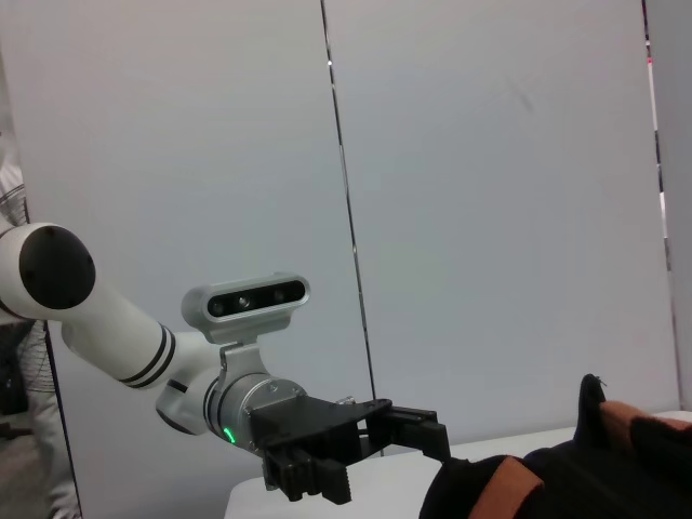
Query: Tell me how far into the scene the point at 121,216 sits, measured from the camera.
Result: It's about 780 millimetres away.
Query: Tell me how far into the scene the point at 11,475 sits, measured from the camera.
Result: It's about 1917 millimetres away.
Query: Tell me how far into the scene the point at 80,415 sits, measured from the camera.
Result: It's about 797 millimetres away.
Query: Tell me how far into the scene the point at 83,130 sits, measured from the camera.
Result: It's about 767 millimetres away.
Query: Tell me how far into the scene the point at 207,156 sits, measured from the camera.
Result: It's about 782 millimetres away.
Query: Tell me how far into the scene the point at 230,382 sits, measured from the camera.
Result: It's about 469 millimetres away.
